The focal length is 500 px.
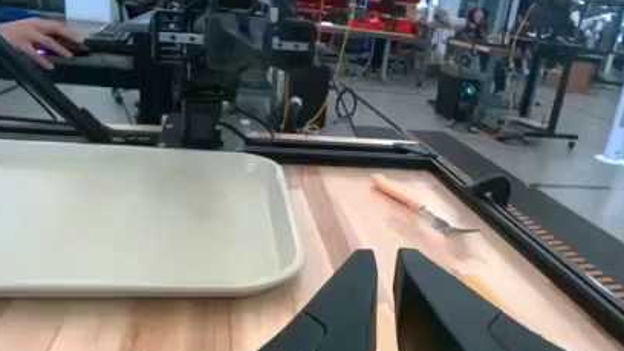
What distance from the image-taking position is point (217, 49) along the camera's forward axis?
52.3 centimetres

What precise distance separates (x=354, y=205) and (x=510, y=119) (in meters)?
3.968

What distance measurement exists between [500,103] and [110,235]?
4.254 m

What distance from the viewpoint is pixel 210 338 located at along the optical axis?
0.377 m

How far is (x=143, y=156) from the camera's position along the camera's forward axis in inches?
25.83

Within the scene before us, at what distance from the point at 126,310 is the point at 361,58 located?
16.212 feet

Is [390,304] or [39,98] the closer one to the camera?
[390,304]

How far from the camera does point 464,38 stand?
15.258 feet

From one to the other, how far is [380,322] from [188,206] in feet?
0.900

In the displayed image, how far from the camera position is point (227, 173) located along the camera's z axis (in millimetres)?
671

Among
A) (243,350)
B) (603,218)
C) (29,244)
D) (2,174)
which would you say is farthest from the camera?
(603,218)

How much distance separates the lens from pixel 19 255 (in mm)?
454

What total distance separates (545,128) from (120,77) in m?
3.841

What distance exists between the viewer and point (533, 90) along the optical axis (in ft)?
13.237

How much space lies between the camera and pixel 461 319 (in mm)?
72

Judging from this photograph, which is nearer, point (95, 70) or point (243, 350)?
point (243, 350)

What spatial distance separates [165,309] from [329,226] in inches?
8.84

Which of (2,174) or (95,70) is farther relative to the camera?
(95,70)

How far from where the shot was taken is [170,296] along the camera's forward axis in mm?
413

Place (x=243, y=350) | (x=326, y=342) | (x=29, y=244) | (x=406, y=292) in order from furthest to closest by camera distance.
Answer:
(x=29, y=244), (x=243, y=350), (x=406, y=292), (x=326, y=342)

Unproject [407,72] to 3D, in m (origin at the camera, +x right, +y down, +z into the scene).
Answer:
(0.998, -1.069, 5.202)

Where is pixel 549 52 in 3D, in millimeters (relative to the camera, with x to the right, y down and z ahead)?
(1891, -977, 3908)

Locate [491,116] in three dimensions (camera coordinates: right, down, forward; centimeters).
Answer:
(157.4, -51.3, 432.6)
